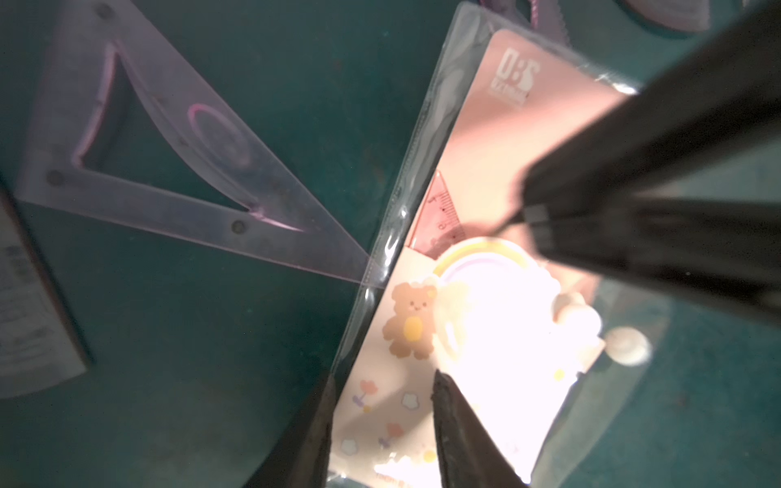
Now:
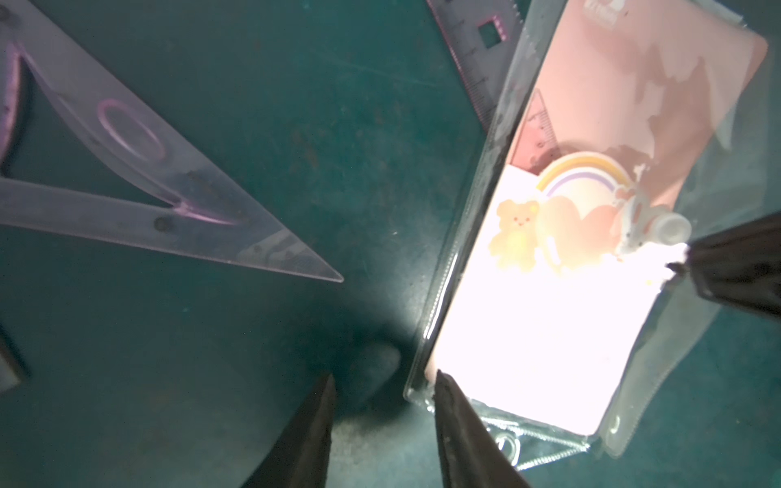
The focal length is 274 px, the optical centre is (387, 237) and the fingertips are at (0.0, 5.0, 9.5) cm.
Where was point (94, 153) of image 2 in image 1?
[179, 154]
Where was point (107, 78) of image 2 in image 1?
[200, 84]
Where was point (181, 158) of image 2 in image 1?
[263, 166]
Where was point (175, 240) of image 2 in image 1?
[249, 243]
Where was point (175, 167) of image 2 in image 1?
[256, 174]
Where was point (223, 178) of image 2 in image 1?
[300, 188]
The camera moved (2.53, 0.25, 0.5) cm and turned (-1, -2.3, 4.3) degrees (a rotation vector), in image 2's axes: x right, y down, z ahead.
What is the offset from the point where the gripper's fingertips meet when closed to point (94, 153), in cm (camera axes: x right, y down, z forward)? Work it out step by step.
Match in image 1: (179, 154)
Lens distortion: small
Without the rotation = (179, 154) rotated by (1, 2.3, -4.3) degrees = (189, 166)
Parallax in x = 189 - 94 = 95 px
Pixels from centre = 189 - 387 = -198 px
Depth = (focal length × move right - pixels from centre × move ahead) / parallax = (274 × 2.53 - (-198) × 0.5) / 95 = (693.22 - (-99)) / 95 = 792.22 / 95 = 8.3 cm
Right of the camera ≈ -9.0 cm
Down from the camera ≈ -2.4 cm
From the fingertips = (right, down, depth) - fingertips = (-9.0, -2.4, 8.3) - (0.0, 5.0, 9.5) = (-9.0, -7.4, -1.2) cm
If I closed now, would that point be between the fingertips? no
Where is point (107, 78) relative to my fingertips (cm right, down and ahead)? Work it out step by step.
Match in image 1: (200, 84)
Lens distortion: small
Without the rotation = (200, 84) rotated by (1, 2.3, -4.3) degrees = (203, 96)
Parallax in x = 203 - 107 = 96 px
Pixels from centre = 203 - 387 = -184 px
Depth = (focal length × move right - pixels from centre × move ahead) / parallax = (274 × 2.53 - (-184) × 0.5) / 96 = (693.22 - (-92)) / 96 = 785.22 / 96 = 8.2 cm
Right of the camera ≈ -8.4 cm
Down from the camera ≈ -4.5 cm
From the fingertips = (right, down, depth) - fingertips = (-8.4, -4.5, 8.2) - (0.0, 5.0, 9.5) = (-8.4, -9.5, -1.3) cm
If I closed now, would that point be between the fingertips? no
